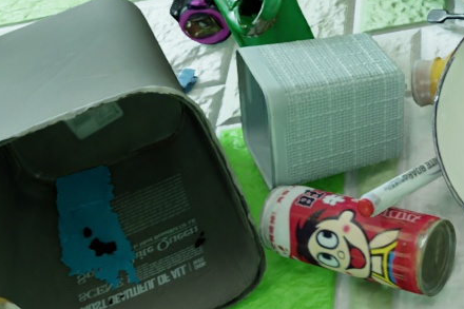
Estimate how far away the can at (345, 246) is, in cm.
67.6
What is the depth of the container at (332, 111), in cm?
74.8
